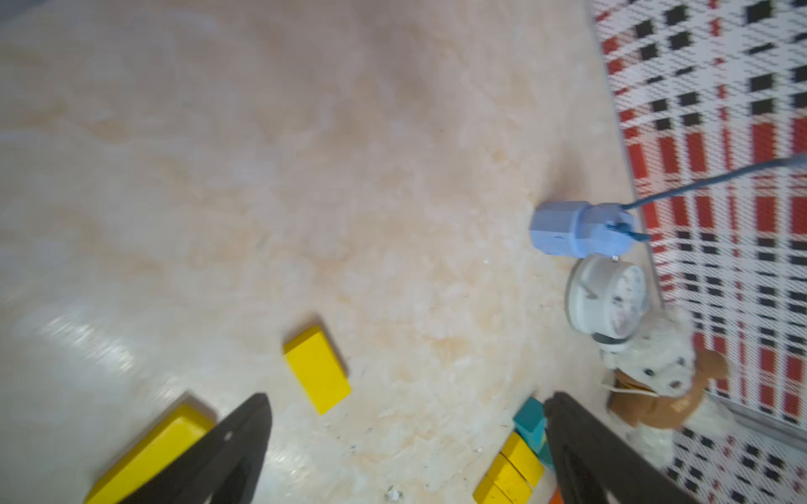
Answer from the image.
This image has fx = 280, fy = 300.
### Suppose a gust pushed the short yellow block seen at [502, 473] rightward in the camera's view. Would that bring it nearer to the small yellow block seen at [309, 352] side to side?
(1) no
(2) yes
(1) no

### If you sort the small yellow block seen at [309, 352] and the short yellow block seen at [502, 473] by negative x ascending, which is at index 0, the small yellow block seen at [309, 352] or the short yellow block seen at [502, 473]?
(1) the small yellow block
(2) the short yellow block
(2) the short yellow block

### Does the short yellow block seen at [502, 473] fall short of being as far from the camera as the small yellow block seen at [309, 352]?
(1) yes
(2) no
(2) no

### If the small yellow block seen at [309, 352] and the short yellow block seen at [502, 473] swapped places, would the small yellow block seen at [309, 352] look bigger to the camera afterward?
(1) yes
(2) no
(2) no

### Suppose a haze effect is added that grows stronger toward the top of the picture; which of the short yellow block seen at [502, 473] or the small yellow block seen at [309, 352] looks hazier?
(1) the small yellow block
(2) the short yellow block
(1) the small yellow block

